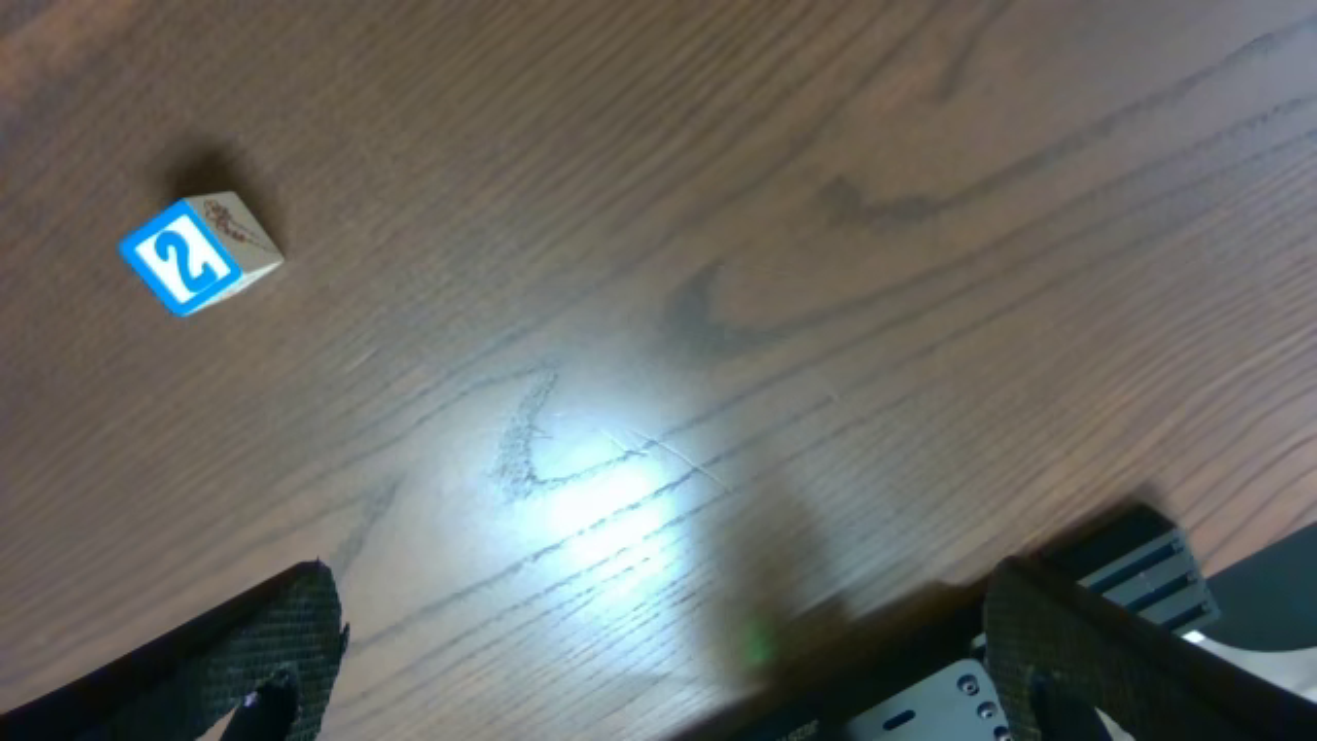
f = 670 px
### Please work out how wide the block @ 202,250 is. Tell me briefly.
Approximately 4.1 centimeters.

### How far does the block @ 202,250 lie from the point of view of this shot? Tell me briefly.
The depth is 21.7 centimeters.

